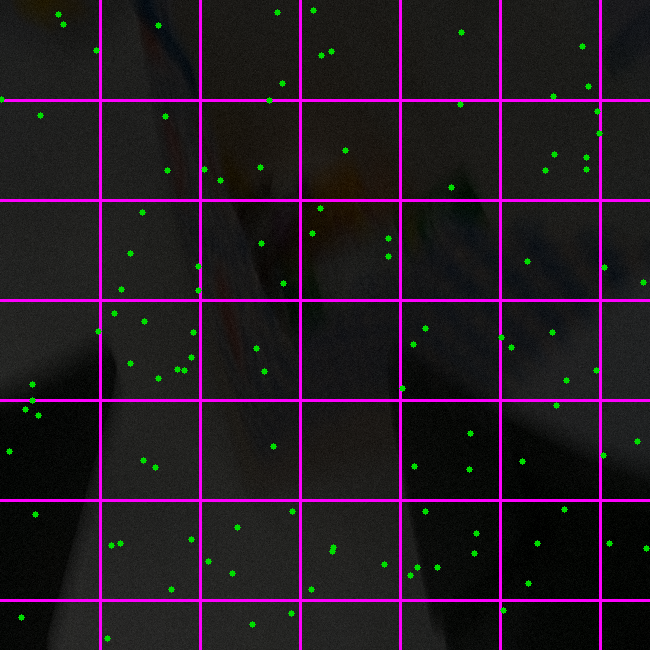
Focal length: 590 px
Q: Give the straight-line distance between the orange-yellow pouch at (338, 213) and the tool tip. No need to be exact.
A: ~313 millimeters
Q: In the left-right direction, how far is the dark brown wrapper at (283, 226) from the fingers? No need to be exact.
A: right by 9 millimeters
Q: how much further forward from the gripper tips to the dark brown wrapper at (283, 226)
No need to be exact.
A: ~216 millimeters
